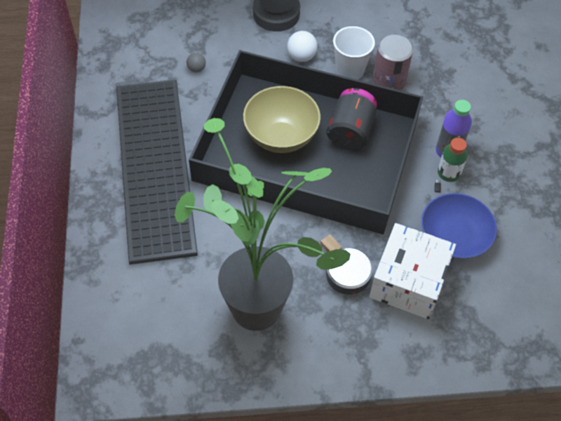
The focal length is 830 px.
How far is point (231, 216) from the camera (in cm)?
116.6
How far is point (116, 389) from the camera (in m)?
1.435
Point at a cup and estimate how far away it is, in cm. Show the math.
Position in the image: (354, 46)
Endpoints: (345, 75), (357, 27)
Apparent span = sqrt((357 - 345)^2 + (75 - 27)^2) = 49 px
Real span ≈ 10.6 cm
Depth = focal length * real span / apparent span = 830 * 10.6 / 49 = 179.6 cm
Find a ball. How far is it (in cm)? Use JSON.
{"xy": [195, 62], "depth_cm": 178.2}
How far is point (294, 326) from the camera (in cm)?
150.2
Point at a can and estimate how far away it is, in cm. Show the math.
Position in the image: (393, 62)
Endpoints: (387, 86), (398, 35)
Apparent span = sqrt((398 - 387)^2 + (86 - 35)^2) = 52 px
Real span ≈ 11.0 cm
Depth = focal length * real span / apparent span = 830 * 11.0 / 52 = 175.6 cm
